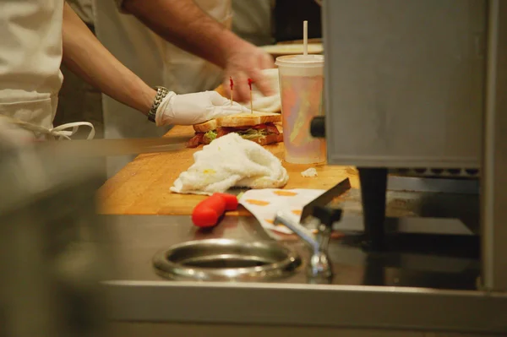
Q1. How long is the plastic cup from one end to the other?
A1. about 0.16 m

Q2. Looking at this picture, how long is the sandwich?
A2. about 0.14 m

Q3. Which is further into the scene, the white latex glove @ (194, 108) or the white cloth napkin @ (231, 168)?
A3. the white latex glove

